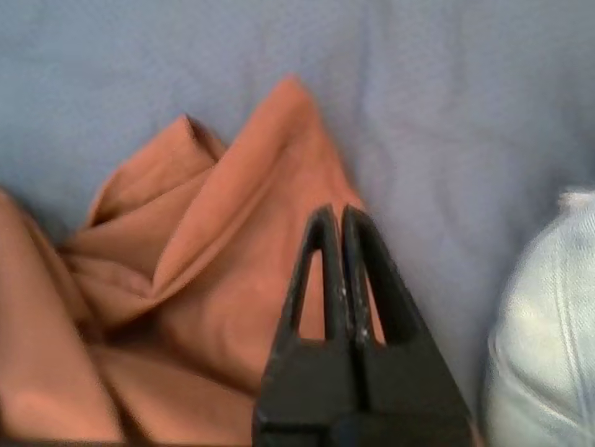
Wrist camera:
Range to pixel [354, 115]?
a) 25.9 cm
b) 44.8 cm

a

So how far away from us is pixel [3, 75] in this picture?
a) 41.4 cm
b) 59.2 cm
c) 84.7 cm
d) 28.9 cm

d

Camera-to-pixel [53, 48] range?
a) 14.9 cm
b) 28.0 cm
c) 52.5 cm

b

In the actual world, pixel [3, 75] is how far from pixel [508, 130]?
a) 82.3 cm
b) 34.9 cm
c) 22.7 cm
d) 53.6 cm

b

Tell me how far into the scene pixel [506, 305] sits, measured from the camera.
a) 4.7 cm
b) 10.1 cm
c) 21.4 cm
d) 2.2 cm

c

